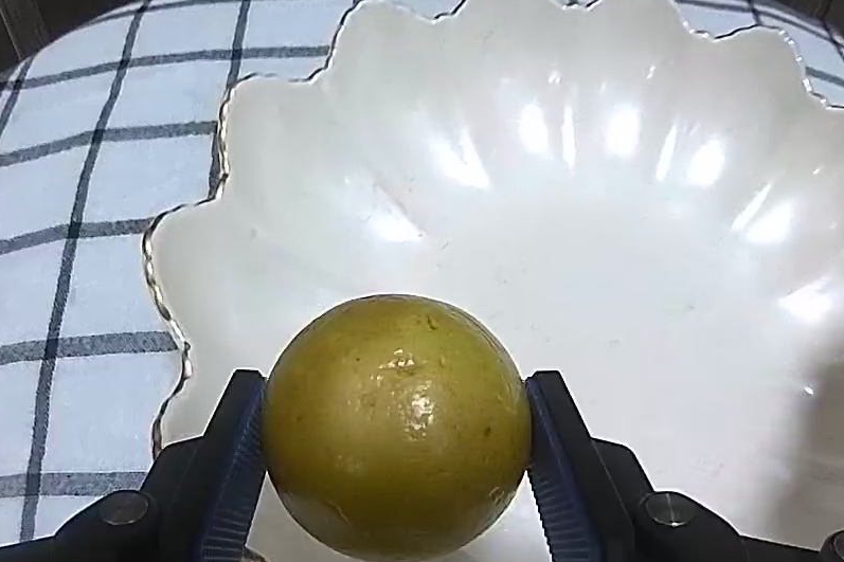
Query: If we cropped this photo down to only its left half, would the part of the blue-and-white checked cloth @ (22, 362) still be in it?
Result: yes
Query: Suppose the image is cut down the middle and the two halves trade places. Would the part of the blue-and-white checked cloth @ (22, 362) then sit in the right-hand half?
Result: yes
